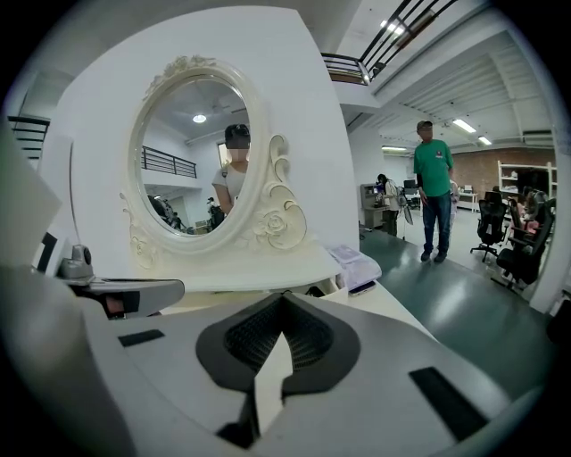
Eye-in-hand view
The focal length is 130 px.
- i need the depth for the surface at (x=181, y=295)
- 125 millimetres
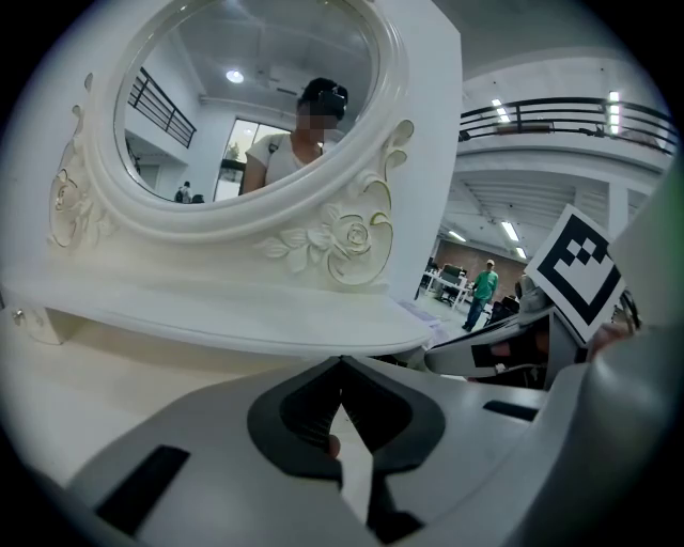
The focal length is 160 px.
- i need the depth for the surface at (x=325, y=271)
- 251 millimetres
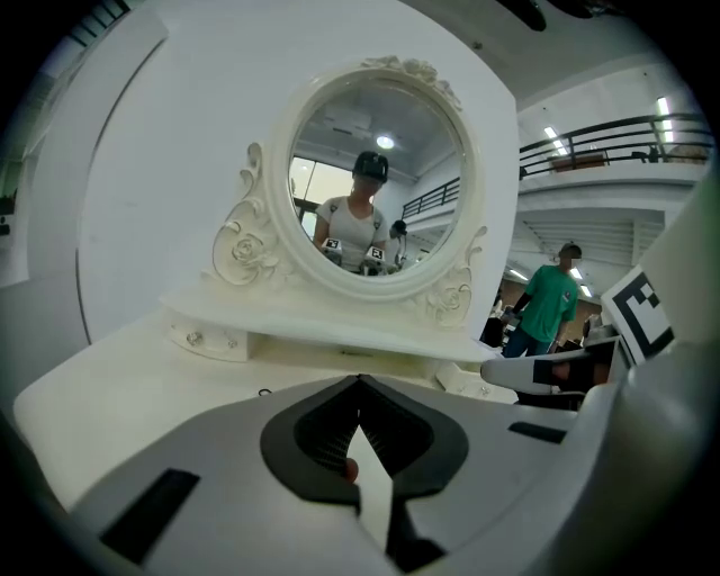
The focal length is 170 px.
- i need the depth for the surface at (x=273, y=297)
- 348 millimetres
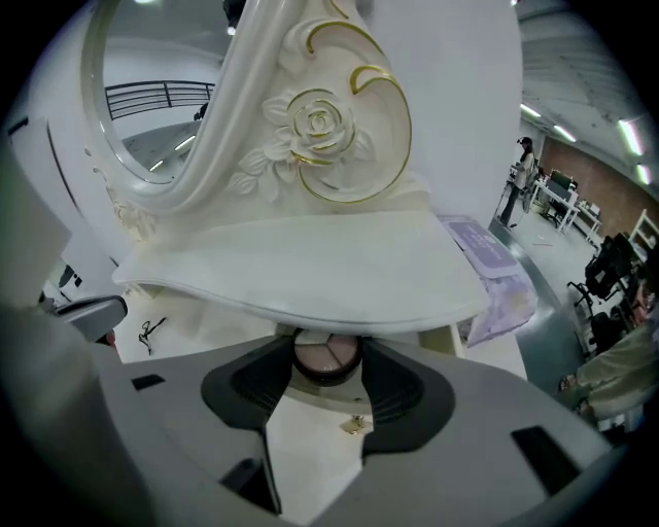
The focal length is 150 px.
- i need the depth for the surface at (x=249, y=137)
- 127 millimetres
